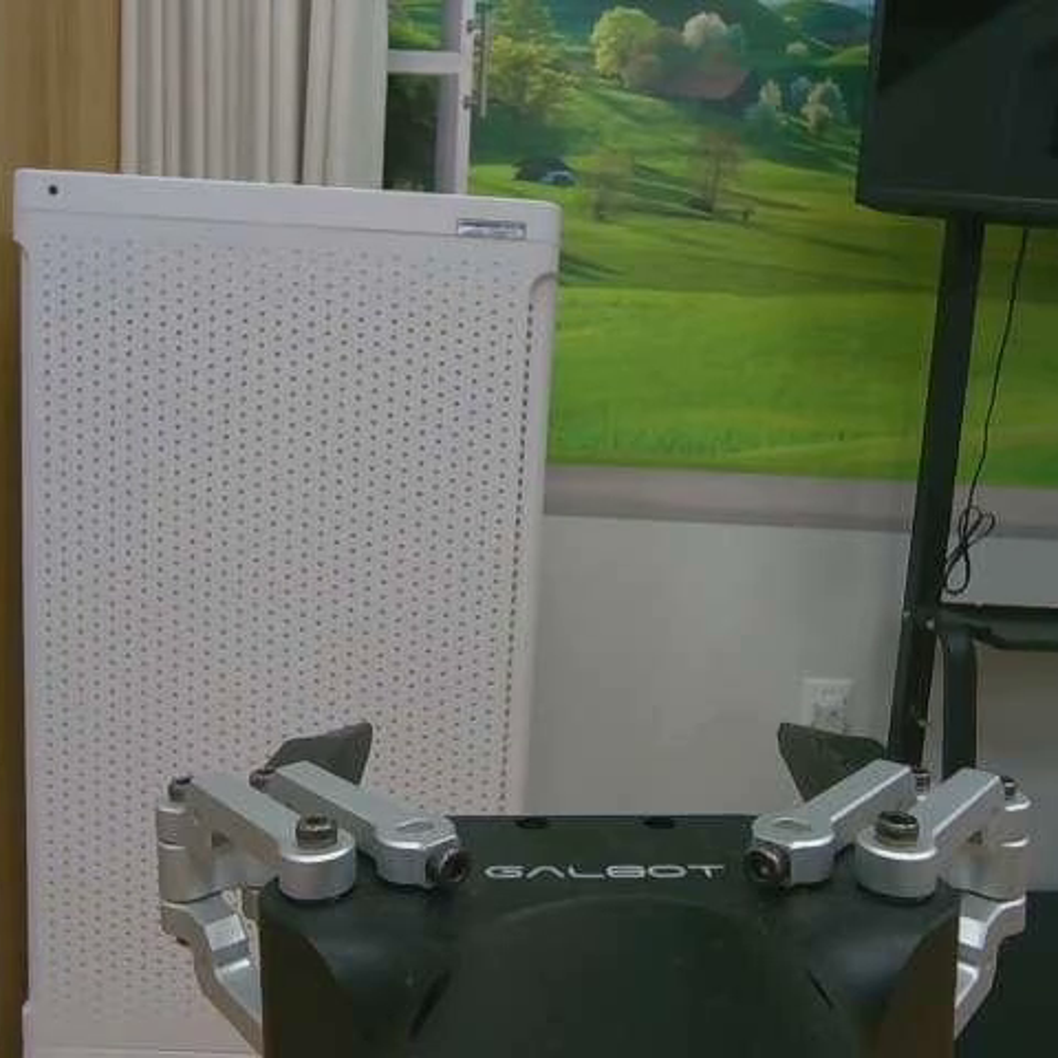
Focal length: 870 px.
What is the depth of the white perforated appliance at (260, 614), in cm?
93.0
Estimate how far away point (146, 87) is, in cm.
120.1
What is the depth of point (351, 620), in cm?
92.7
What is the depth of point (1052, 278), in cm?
138.6
